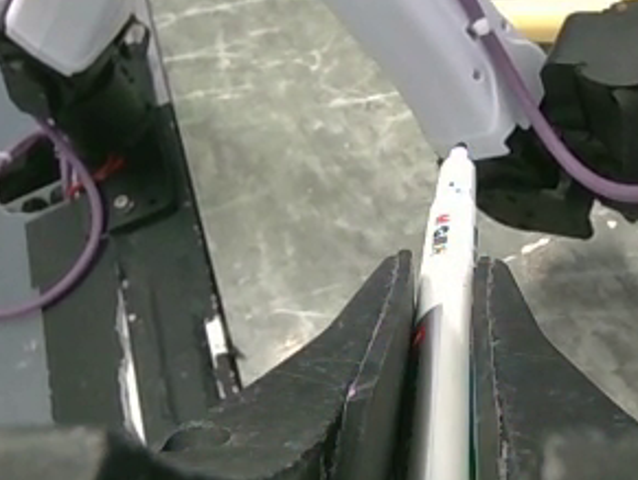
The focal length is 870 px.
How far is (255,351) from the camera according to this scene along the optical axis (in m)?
0.574

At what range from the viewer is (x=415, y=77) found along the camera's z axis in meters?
0.405

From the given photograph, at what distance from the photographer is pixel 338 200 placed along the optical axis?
0.621m

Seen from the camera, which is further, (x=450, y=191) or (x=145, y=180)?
(x=145, y=180)

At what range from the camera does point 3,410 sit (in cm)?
61.1

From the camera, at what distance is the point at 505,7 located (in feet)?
2.049

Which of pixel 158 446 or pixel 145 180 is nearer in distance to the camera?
pixel 158 446

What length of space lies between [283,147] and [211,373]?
18.4 centimetres

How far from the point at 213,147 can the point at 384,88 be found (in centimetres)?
14.0

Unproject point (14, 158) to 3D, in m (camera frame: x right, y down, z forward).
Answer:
(-0.239, -0.067, 0.738)

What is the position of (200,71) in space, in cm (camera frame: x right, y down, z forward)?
(-9.8, -14.4, 74.9)

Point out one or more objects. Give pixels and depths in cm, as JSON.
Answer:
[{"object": "white marker", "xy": [443, 400], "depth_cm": 11.2}]

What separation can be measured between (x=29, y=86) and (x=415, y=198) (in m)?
0.270

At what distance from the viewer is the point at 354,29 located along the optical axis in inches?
15.64

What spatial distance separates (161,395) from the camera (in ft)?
1.892

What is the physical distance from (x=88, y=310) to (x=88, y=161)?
12.4 cm

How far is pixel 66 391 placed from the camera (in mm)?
602

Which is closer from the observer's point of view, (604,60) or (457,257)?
(457,257)
